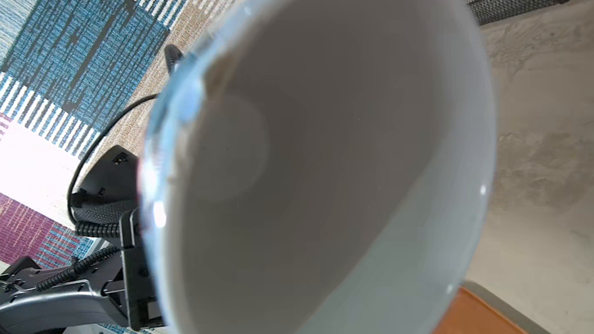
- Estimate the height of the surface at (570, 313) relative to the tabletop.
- 0 mm
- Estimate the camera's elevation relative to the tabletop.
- 311 mm
